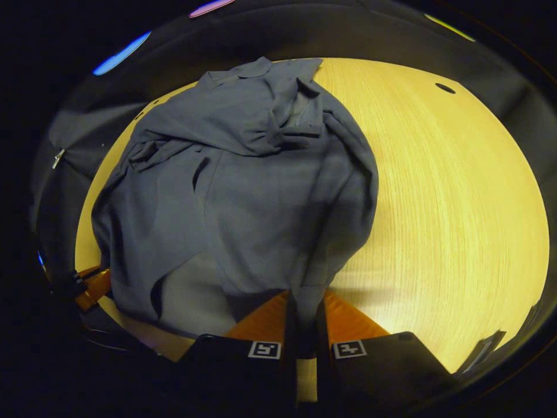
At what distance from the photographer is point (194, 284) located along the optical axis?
0.516 feet

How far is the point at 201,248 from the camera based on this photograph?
17.1 cm

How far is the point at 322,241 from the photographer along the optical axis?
0.486 feet

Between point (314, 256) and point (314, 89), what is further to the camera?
point (314, 89)

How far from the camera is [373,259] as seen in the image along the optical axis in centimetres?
13.5

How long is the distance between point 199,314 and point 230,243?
0.295ft

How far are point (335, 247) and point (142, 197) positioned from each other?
0.279 meters

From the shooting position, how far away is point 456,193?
0.133 metres

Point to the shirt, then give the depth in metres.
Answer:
[242,191], 0.183 metres

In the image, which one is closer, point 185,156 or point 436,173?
point 436,173

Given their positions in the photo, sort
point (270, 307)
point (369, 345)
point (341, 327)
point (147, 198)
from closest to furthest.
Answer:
point (369, 345)
point (341, 327)
point (270, 307)
point (147, 198)

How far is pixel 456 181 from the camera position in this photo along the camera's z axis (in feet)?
0.451

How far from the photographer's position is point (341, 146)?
184mm

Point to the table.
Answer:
(451,203)

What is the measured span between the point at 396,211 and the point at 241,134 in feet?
0.606

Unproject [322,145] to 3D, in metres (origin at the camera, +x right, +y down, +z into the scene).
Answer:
(0.048, -0.081, 0.191)

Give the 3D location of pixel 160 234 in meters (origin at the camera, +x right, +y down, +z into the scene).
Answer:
(-0.146, 0.033, 0.193)

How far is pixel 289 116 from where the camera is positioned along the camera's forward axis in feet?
0.677

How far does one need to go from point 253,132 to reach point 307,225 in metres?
0.127
